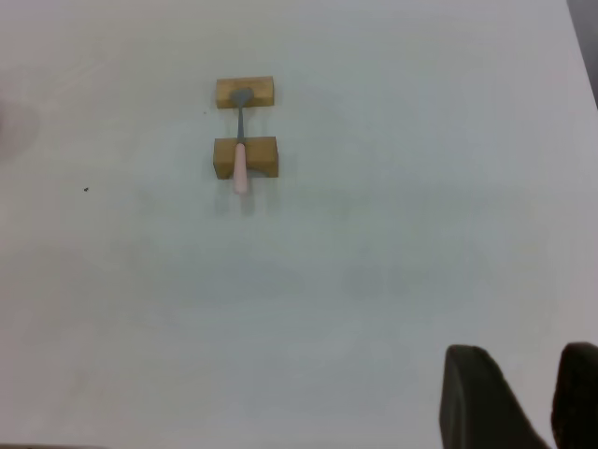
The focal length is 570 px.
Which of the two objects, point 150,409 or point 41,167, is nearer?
point 150,409

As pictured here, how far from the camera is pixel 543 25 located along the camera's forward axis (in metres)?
0.64

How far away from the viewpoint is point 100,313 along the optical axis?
49.5cm

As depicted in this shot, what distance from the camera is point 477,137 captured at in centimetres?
57.1

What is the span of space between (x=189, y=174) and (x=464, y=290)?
281 mm

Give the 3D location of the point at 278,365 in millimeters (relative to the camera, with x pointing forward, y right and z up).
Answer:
(470, -12, -112)

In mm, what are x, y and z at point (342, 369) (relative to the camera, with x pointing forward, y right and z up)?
(466, 40, -115)

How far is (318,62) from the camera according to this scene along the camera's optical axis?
2.046 ft

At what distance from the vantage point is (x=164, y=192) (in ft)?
1.81

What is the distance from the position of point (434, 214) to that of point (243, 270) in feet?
0.60

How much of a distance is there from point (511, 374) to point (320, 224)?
20.6cm

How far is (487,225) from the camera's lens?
0.52m

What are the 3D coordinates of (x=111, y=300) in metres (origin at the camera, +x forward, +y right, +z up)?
(0.501, -0.160, -0.063)

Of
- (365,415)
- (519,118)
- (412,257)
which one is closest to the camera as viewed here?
(365,415)

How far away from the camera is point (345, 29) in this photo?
2.116ft

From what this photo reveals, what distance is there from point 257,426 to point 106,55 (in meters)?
0.43

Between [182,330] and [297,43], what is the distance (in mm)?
345

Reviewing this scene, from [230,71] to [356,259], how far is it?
0.851ft

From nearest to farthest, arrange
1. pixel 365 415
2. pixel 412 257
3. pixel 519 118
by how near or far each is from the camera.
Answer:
pixel 365 415, pixel 412 257, pixel 519 118

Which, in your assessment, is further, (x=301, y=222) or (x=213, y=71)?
(x=213, y=71)

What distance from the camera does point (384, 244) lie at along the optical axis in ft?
1.70

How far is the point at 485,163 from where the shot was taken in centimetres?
55.6

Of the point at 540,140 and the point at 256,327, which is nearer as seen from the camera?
the point at 256,327
